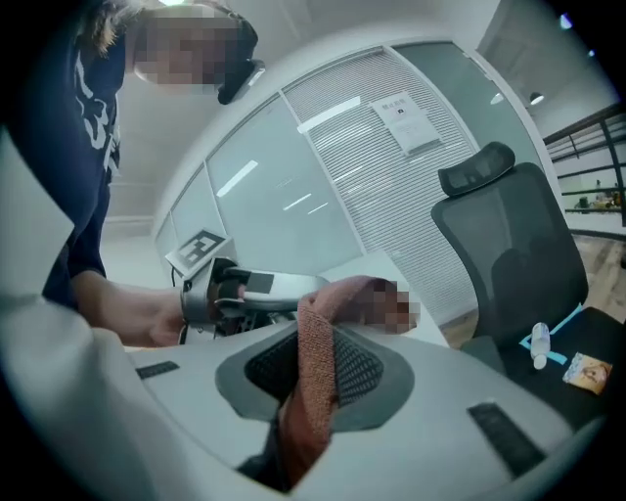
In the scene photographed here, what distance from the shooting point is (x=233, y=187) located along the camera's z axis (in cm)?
124.4

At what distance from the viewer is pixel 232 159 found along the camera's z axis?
1.21 metres

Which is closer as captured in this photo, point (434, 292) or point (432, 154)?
point (432, 154)

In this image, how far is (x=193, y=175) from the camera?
4.650 feet

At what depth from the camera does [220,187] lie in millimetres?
1298

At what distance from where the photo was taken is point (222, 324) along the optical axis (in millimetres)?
130

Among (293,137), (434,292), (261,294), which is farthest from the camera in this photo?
(293,137)

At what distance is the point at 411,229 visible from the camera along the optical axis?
0.87 metres

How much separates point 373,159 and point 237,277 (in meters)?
1.07

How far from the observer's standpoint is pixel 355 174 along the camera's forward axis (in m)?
0.92

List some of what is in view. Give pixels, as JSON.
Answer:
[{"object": "cloth", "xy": [315, 387]}]

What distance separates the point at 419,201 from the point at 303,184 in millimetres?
806

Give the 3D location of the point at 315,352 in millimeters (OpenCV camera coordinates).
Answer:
(0, 63, 81)

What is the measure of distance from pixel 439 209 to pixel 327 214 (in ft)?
2.27

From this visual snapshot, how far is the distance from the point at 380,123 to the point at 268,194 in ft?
3.26

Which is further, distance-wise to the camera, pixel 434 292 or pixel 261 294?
pixel 434 292

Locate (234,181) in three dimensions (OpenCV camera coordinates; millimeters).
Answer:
(-763, -650, 1231)

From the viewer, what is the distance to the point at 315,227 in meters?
1.06
